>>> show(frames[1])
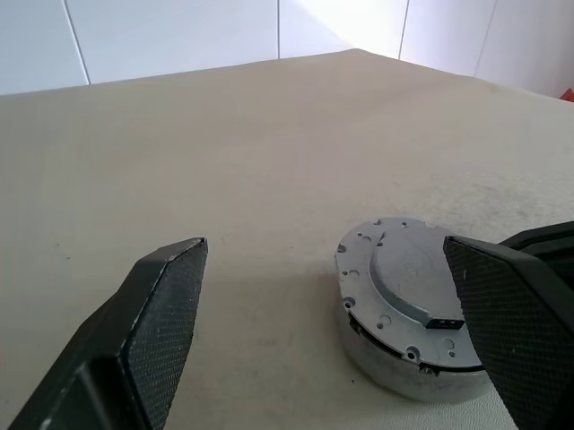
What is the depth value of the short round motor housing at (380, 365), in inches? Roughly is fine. 6
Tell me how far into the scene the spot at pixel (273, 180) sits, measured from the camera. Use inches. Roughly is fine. 13
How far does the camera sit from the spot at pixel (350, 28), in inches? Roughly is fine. 33
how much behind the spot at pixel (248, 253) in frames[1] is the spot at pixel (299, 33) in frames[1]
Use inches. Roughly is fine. 21
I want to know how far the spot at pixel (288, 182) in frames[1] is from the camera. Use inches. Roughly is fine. 13
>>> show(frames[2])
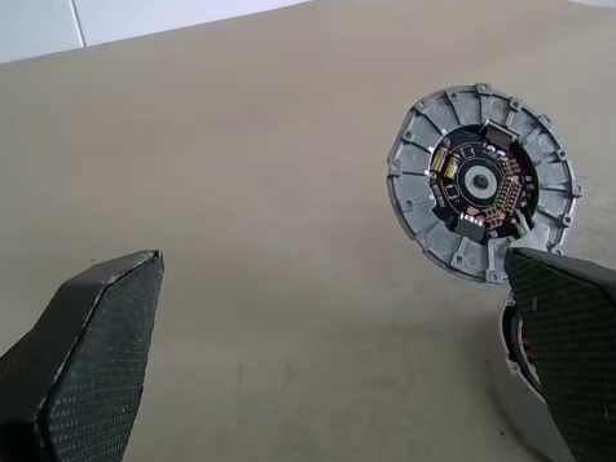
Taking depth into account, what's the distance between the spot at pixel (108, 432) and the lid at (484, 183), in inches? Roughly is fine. 7
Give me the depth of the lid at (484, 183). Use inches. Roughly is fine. 8
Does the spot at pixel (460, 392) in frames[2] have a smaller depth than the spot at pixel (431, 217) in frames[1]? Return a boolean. True
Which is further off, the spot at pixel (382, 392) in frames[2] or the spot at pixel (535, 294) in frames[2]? spot at pixel (382, 392) in frames[2]
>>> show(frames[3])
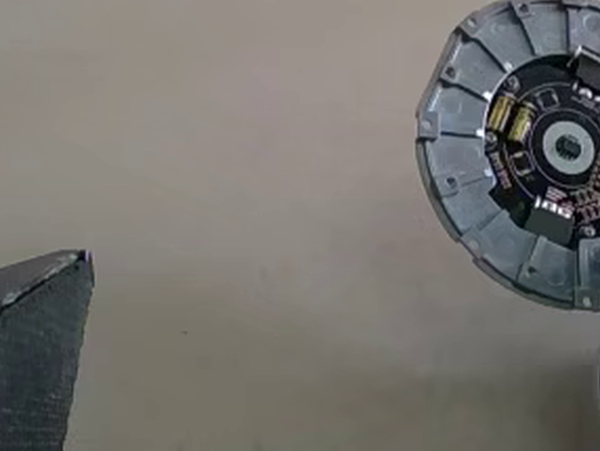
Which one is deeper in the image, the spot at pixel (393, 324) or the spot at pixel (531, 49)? spot at pixel (393, 324)
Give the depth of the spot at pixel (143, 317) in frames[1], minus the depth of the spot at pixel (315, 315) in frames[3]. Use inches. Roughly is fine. -7
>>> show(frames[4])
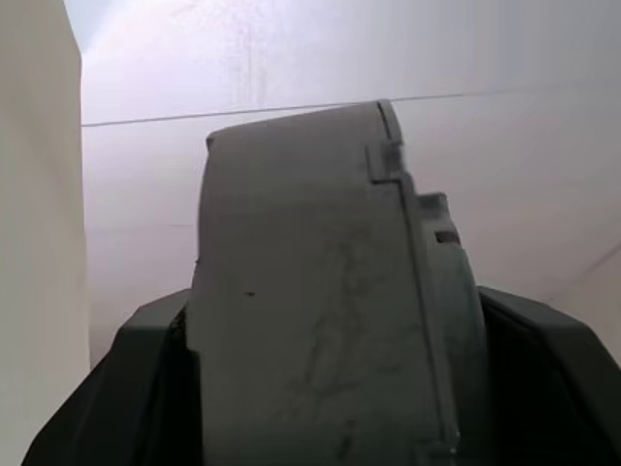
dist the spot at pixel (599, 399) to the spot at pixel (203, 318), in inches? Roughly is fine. 2
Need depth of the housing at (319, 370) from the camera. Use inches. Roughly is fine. 3
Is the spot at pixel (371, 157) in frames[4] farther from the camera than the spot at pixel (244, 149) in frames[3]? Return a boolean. False
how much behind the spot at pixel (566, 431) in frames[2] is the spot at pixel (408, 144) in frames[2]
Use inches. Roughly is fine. 5
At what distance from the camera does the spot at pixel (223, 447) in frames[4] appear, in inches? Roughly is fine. 3
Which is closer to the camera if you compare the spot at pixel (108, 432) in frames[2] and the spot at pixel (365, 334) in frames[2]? spot at pixel (108, 432) in frames[2]
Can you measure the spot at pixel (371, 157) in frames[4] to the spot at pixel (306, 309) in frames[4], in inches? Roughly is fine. 1
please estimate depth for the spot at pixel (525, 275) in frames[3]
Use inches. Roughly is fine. 8
